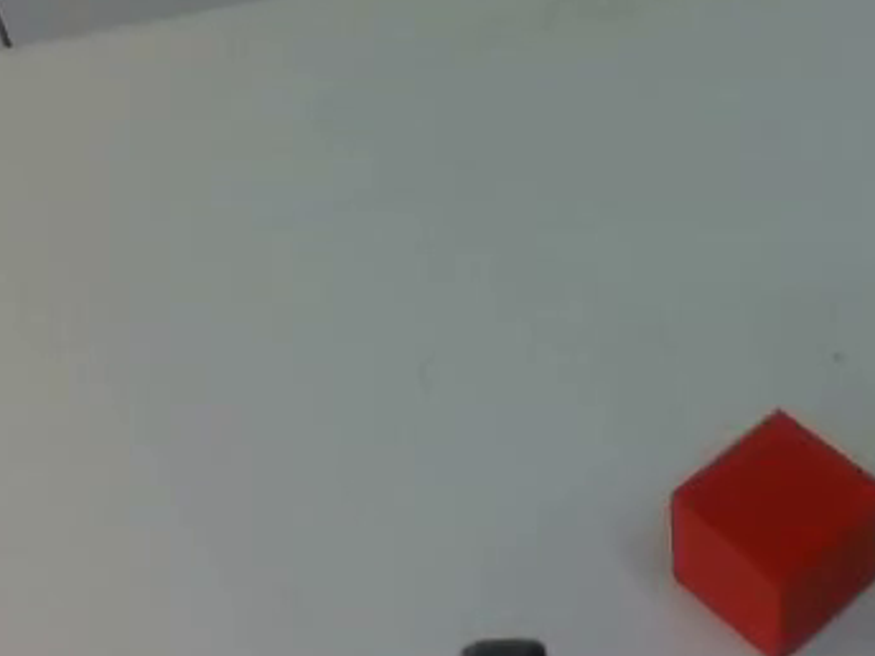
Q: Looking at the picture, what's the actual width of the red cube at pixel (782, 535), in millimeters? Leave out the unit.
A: 65
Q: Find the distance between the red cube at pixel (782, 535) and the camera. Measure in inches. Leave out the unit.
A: 18.2
